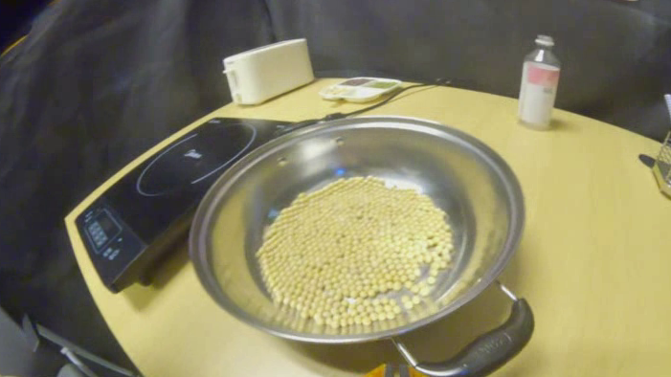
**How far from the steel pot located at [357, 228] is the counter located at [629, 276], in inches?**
Approximately 11.1 in

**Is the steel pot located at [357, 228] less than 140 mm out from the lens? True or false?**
False

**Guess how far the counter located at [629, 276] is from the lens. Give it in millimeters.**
Approximately 184 mm

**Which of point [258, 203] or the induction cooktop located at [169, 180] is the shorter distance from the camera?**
Point [258, 203]

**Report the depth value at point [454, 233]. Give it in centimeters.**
Approximately 24.8 cm

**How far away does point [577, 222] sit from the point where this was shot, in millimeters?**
Approximately 259 mm

